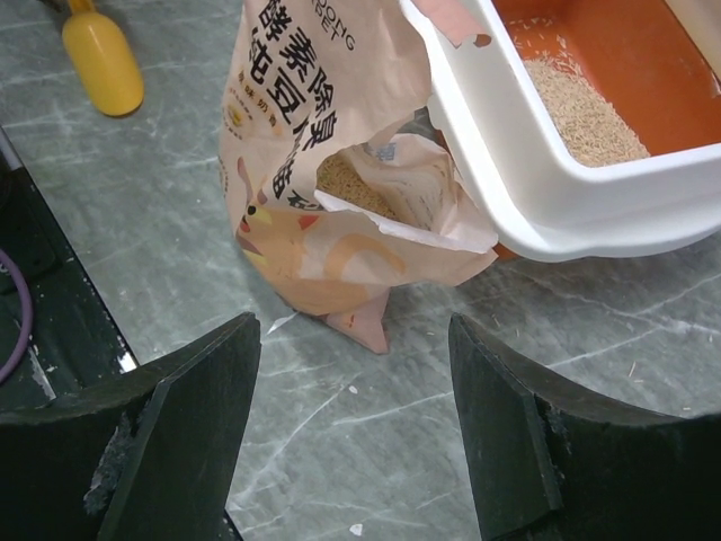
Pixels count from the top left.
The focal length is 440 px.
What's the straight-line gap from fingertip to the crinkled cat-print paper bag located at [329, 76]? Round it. 15cm
